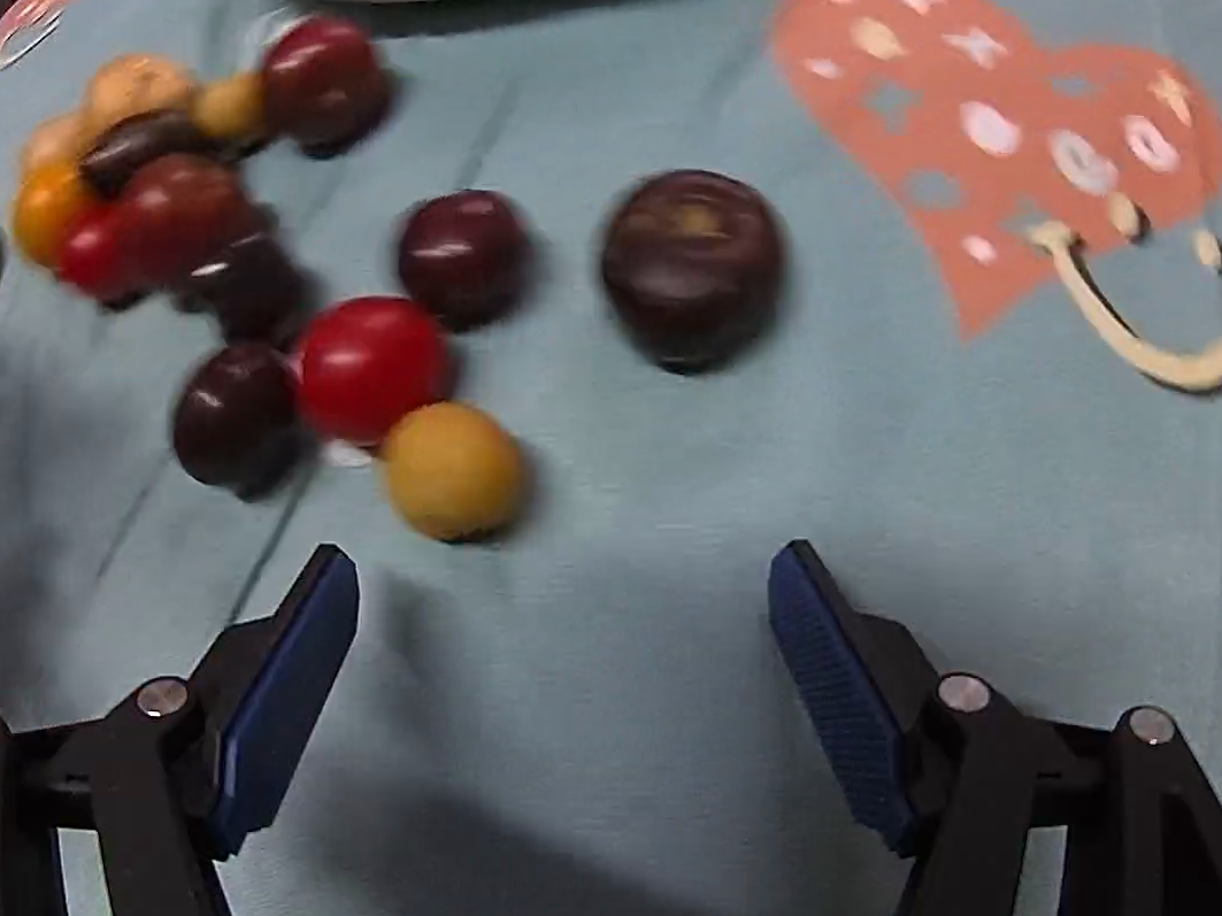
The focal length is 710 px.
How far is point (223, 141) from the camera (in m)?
0.198
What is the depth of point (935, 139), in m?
0.160
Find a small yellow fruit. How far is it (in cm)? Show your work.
Position in the image: (455, 474)
Edges: (385, 487), (521, 453)
Span in the image = √((521 − 385)² + (487 − 453)²) = 140 px
Actual span ≈ 2.6 cm
Distance from the camera = focal length × actual span ÷ span in the image = 710 × 2.6 ÷ 140 = 13.2 cm
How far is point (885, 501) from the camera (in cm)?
12.4
